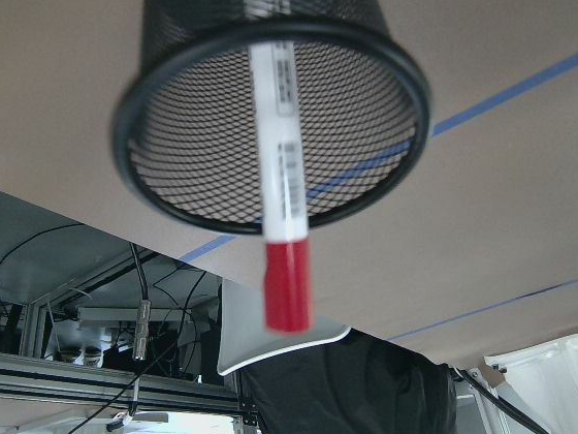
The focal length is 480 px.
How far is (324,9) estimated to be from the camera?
0.389 feet

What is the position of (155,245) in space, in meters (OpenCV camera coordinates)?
(-0.108, 0.023, 0.383)

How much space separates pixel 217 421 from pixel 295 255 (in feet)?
4.002

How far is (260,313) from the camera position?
3.477ft

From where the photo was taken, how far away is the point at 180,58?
0.110m

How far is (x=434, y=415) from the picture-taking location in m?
1.001

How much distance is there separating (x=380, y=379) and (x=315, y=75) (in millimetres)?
873

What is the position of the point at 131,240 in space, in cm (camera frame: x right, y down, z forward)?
(-12.3, 1.8, 37.1)

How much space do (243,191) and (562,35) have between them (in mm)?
193

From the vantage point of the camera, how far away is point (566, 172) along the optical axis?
368mm

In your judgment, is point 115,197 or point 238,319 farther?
point 238,319

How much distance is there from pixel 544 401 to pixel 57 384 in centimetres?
90.5

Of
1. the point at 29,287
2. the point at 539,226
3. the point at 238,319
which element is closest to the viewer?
the point at 539,226

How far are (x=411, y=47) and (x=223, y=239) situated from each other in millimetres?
209

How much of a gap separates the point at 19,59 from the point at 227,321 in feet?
3.159

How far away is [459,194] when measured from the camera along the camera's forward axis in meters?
0.376

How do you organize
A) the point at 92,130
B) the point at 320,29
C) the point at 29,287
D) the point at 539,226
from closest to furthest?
the point at 320,29
the point at 92,130
the point at 539,226
the point at 29,287

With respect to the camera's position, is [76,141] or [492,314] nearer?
[76,141]

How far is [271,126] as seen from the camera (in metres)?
0.130

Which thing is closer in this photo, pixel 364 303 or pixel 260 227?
pixel 260 227

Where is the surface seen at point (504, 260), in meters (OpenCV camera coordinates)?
(0.223, 0.046, 0.503)

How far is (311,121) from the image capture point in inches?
7.36

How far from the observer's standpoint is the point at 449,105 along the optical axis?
0.939ft
